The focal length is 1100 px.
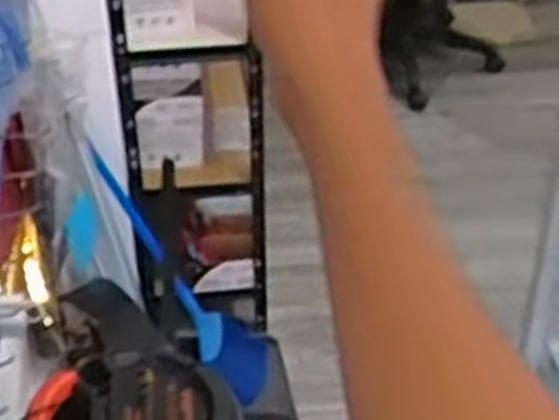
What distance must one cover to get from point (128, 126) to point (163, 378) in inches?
35.97

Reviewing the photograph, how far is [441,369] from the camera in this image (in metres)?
0.465

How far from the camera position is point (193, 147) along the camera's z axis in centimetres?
233.6

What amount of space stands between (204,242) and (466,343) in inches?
83.81

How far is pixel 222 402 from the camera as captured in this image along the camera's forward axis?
1412mm

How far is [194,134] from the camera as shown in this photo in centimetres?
231.4

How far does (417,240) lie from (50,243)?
4.345 feet

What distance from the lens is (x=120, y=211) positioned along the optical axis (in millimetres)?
2247

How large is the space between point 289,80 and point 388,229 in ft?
0.264

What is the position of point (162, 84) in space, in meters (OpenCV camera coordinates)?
(-0.243, -0.259, 2.297)

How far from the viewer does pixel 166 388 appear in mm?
1412

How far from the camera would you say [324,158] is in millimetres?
493

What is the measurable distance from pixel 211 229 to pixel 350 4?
207.4 cm

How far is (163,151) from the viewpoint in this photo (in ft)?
7.696

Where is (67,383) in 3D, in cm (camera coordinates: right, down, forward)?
(-27.4, 22.3, 140.5)

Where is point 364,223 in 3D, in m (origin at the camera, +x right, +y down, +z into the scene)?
(0.037, 0.006, 0.481)

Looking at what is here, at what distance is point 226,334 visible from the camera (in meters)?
2.534
